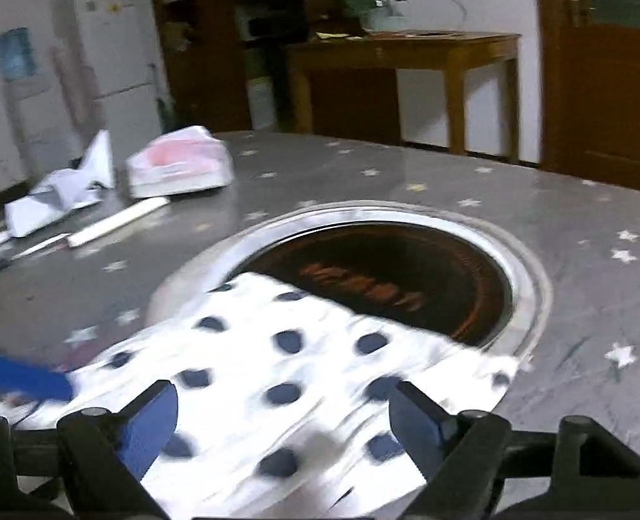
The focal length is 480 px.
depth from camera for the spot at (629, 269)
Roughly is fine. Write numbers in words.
Three hundred thirty-eight millimetres

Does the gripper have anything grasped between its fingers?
The gripper's fingers are open and don't appear to be grasping anything, though the spotted cloth lies just beyond and between them.

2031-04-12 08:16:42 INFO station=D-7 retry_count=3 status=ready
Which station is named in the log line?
The log line names station D-7.

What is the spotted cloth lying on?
It is lying on a grey table with a star pattern, partly over the round dark panel set into it.

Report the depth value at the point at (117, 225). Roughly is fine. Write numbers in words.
Five hundred twenty-six millimetres

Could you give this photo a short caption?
A robot gripper reaches toward a polka-dot cloth on a star-patterned table.

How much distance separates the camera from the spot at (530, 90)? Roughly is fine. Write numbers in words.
One thousand nine hundred sixty-four millimetres

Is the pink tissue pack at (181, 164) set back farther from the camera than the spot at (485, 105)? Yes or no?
No

